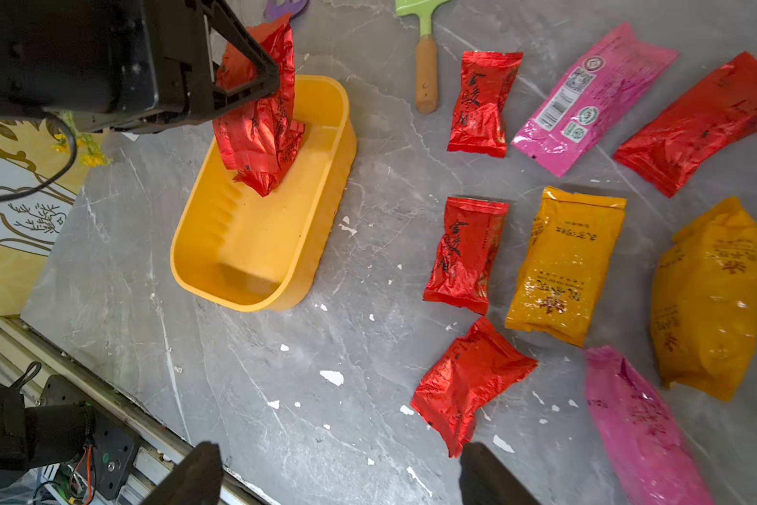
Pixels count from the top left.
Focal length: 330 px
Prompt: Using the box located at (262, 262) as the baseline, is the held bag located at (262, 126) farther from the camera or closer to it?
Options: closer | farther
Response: closer

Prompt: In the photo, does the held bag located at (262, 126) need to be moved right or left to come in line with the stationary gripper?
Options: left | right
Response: right

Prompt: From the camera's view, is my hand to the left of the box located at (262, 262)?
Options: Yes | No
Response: No

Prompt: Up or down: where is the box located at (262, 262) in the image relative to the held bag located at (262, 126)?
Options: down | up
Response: down

